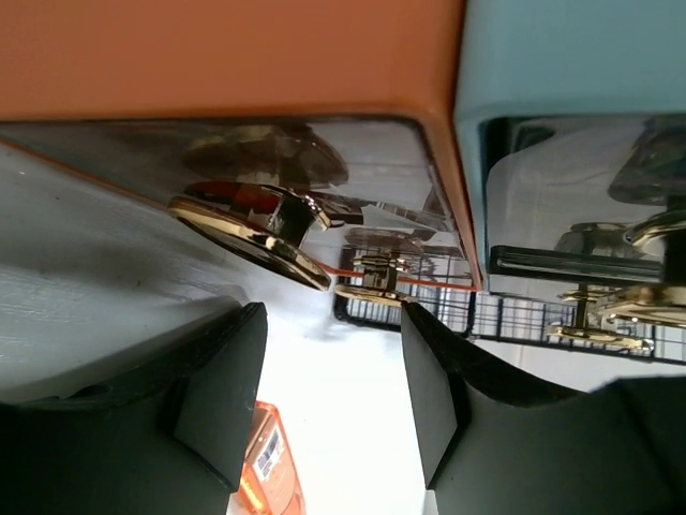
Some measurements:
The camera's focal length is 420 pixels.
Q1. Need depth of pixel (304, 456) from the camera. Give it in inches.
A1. 8.4 inches

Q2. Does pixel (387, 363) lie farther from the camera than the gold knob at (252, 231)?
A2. yes

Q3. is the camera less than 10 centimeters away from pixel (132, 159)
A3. yes

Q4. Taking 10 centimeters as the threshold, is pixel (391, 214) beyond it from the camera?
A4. no

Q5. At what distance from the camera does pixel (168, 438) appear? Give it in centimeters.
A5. 7.1 centimeters

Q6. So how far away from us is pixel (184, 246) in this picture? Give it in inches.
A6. 4.6 inches

